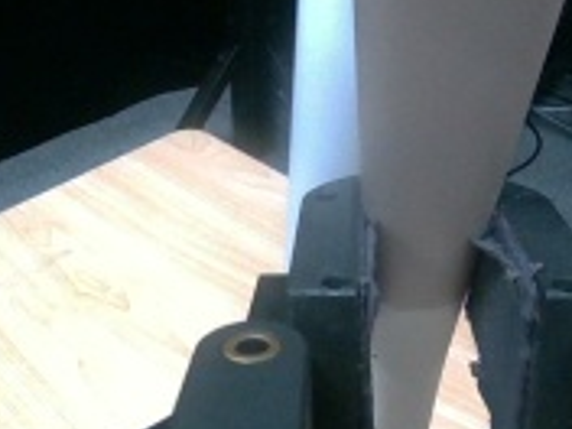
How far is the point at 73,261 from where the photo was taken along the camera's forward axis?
550mm

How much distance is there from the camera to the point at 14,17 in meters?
1.35

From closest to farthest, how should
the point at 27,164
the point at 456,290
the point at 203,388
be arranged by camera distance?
the point at 203,388, the point at 456,290, the point at 27,164

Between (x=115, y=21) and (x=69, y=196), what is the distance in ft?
3.18

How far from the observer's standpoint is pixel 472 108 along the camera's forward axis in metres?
0.07

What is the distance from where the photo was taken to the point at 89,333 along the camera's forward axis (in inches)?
19.35

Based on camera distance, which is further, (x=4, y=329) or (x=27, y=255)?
(x=27, y=255)

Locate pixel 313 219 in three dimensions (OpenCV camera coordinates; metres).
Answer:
(0.004, 0.001, 0.090)

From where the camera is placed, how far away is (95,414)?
438 millimetres

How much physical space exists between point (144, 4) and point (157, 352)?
119.0 cm

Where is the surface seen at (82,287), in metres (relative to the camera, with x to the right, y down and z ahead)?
(-0.146, 0.053, 0.528)

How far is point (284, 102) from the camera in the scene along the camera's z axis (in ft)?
5.65

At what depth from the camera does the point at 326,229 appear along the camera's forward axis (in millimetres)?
87

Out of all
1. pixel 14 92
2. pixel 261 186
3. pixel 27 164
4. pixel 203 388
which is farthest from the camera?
pixel 27 164

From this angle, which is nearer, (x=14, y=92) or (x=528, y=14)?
(x=528, y=14)

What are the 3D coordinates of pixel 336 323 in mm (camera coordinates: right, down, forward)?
(6, 12, 75)

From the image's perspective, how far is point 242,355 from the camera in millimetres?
70

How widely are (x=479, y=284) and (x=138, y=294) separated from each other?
45.3cm

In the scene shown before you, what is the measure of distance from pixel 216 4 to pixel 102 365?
1.31 m

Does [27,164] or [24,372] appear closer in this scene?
[24,372]

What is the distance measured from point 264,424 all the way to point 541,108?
82.86 inches

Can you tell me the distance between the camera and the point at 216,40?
66.70 inches

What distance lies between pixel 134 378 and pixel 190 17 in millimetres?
1285
